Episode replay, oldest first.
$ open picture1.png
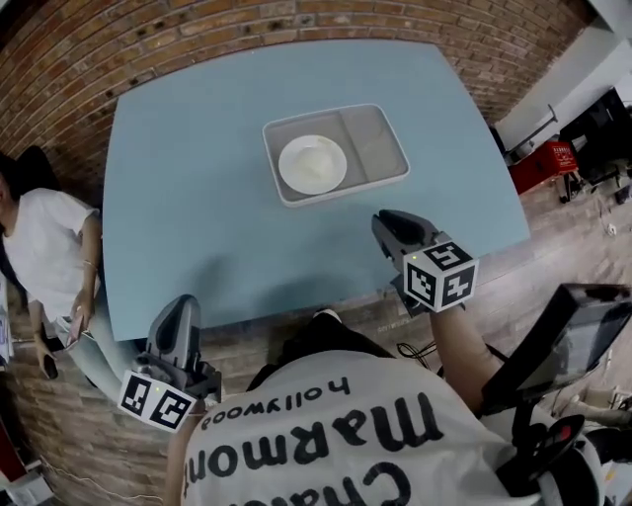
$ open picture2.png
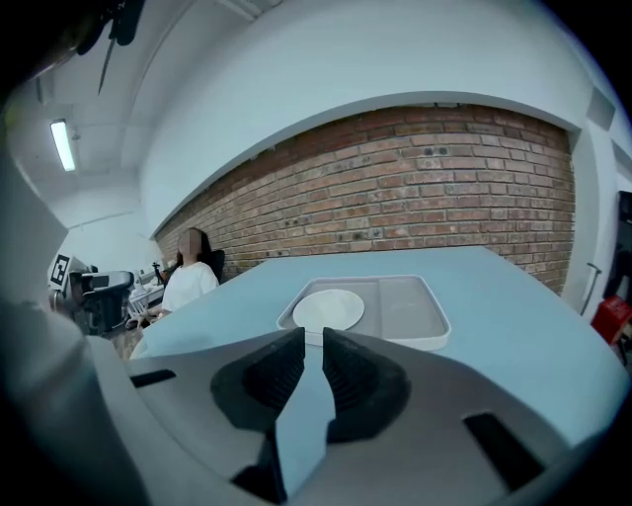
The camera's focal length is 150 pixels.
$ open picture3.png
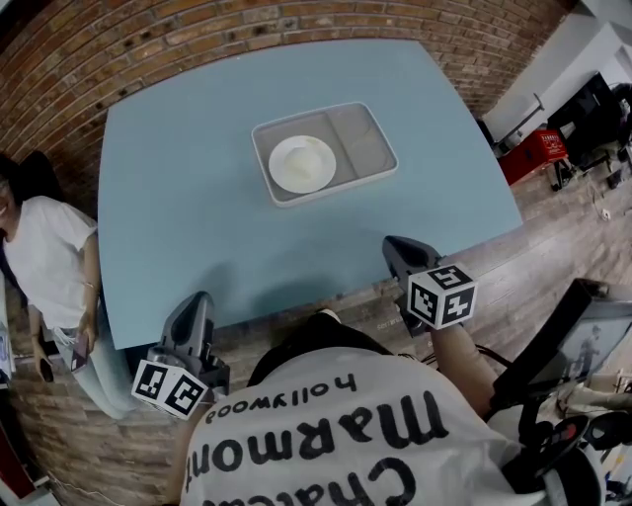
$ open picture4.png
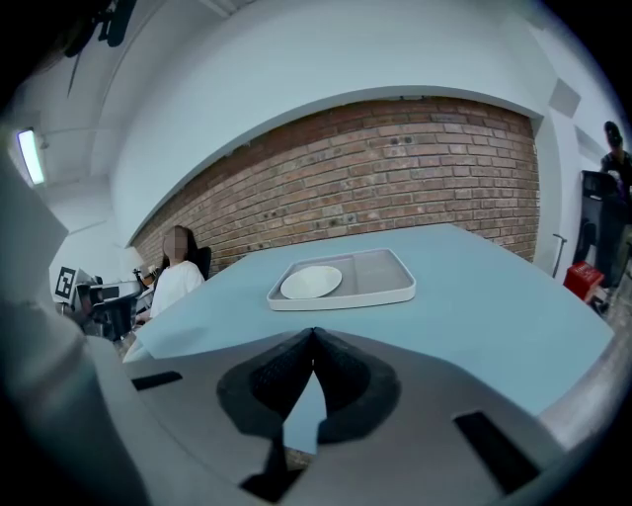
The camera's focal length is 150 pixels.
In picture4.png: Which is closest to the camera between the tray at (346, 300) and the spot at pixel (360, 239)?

The tray at (346, 300).

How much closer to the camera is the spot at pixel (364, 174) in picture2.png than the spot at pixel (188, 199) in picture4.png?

37.1 cm.

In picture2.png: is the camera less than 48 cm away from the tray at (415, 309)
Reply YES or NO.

YES.

